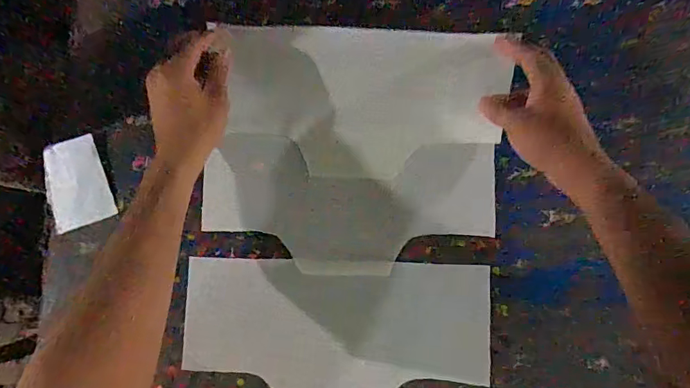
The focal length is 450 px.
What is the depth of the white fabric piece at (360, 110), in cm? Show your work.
Edges: (228, 83), (509, 91)
True span ≈ 30.9 cm
Apparent span = √((509 - 228)² + (91 - 83)²) = 281 px
Distance = focal length × true span / apparent span = 450 × 30.9 / 281 = 49.5 cm
